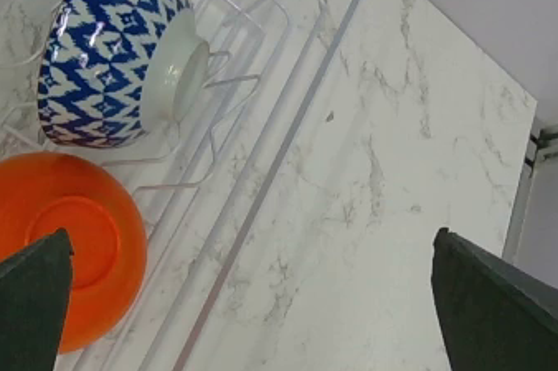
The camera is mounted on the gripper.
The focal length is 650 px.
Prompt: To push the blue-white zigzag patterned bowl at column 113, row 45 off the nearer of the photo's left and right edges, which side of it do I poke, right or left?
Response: right

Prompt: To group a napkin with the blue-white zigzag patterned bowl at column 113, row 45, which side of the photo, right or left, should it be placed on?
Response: left

